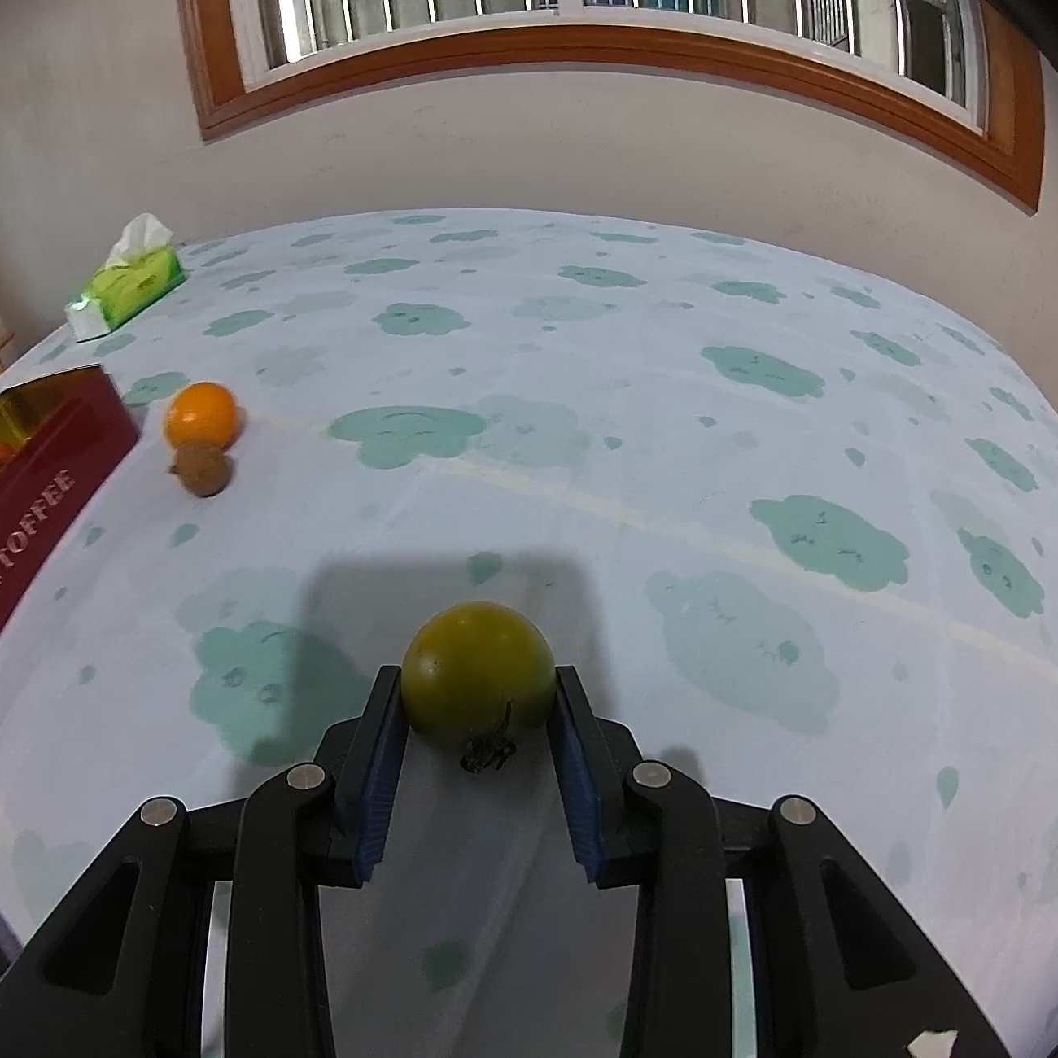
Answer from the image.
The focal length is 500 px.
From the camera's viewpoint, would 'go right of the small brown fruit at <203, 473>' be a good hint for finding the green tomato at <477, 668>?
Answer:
Yes
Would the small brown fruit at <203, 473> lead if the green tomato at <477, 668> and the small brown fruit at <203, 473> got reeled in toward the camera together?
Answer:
No
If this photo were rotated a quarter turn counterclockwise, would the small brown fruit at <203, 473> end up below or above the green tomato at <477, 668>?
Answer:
Below
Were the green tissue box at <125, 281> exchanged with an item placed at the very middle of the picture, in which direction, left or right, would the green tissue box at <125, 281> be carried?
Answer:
Right
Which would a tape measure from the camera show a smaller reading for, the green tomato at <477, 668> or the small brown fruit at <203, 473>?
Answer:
The green tomato
